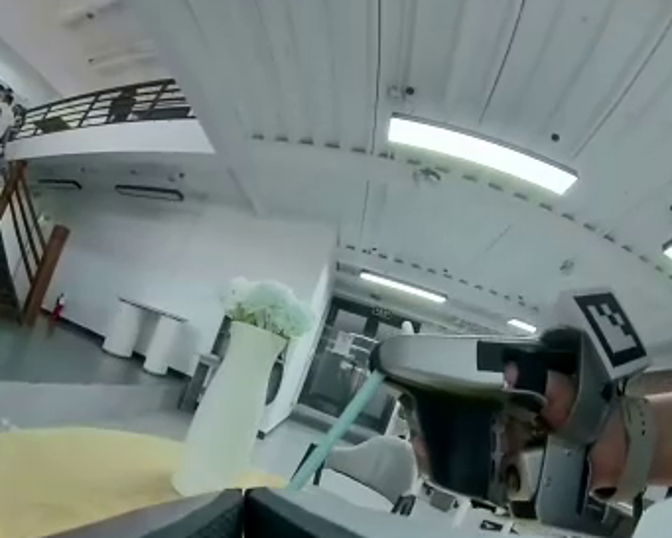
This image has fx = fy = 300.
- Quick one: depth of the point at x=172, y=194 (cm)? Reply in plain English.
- Measured from the camera, the point at x=172, y=194 is 354.5 cm away.
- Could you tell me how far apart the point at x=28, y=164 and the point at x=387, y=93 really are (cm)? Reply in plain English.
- A string stretched from the point at x=28, y=164 to the point at x=387, y=93 would measure 553.0 cm.
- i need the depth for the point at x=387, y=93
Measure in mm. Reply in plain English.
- Looking through the camera, the point at x=387, y=93 is about 2193 mm away.
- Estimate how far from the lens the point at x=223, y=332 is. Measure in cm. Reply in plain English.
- The range from the camera to the point at x=223, y=332 is 336.9 cm.
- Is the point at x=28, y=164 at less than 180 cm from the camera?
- No.
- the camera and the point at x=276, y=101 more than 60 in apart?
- Yes.
